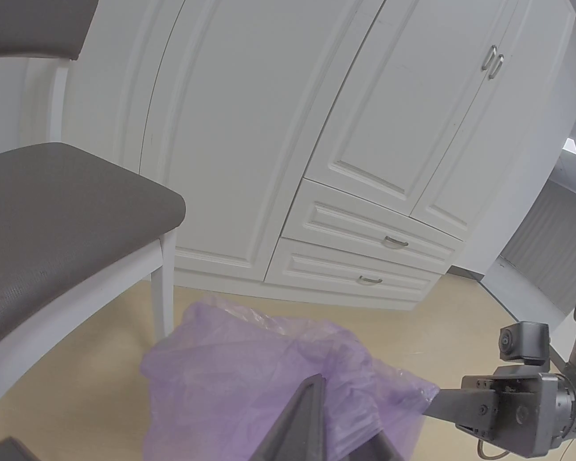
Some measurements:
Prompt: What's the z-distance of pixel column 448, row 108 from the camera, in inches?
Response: The camera is 21.4in from pixel column 448, row 108.

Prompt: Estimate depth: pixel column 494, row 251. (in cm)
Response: Its depth is about 173.1cm.

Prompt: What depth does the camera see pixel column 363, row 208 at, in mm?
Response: Roughly 667mm.

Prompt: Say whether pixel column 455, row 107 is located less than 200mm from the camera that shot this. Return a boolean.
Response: false

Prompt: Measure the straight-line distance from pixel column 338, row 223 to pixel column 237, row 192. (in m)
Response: roughly 0.304m

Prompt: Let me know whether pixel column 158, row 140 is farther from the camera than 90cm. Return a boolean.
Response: false

